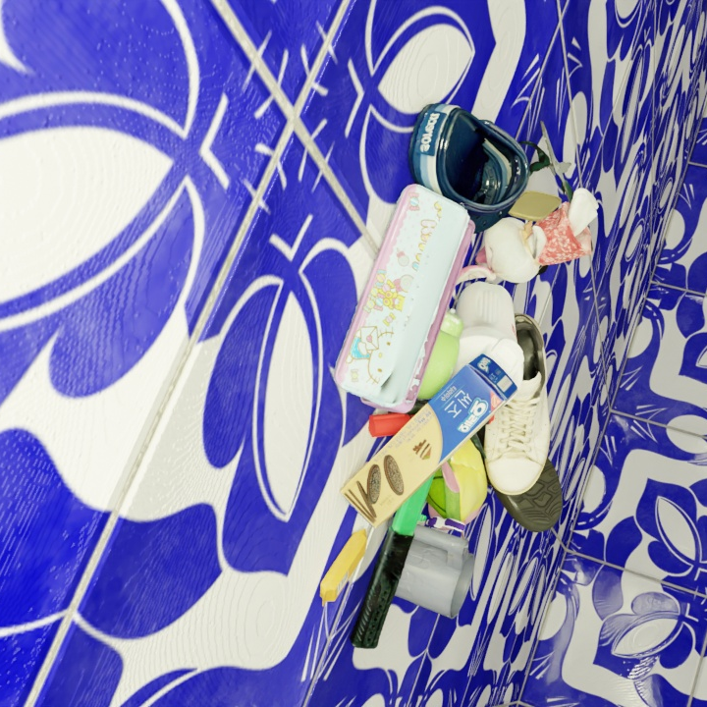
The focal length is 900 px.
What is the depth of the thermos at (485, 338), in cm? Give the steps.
Edge pixels: (469, 284), (517, 389)
Actual size parallel to the image plane: about 13.4 cm
Apparent size = sqrt((517 - 469)^2 + (389 - 284)^2) = 115 px
Depth = focal length * actual size / apparent size = 900 * 13.4 / 115 = 104.9 cm
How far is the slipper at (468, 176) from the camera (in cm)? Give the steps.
Edge pixels: (418, 114), (519, 198)
Actual size parallel to the image plane: about 13.9 cm
Apparent size = sqrt((519 - 418)^2 + (198 - 114)^2) = 131 px
Depth = focal length * actual size / apparent size = 900 * 13.9 / 131 = 95.5 cm
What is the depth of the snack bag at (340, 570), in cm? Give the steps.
Edge pixels: (368, 530), (322, 601)
Actual size parallel to the image plane: about 9.1 cm
Apparent size = sqrt((368 - 322)^2 + (601 - 530)^2) = 85 px
Depth = focal length * actual size / apparent size = 900 * 9.1 / 85 = 96.4 cm
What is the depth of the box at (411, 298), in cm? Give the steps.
Edge pixels: (440, 194), (368, 404)
Actual size parallel to the image plane: about 21.8 cm
Apparent size = sqrt((440 - 368)^2 + (404 - 194)^2) = 222 px
Depth = focal length * actual size / apparent size = 900 * 21.8 / 222 = 88.4 cm
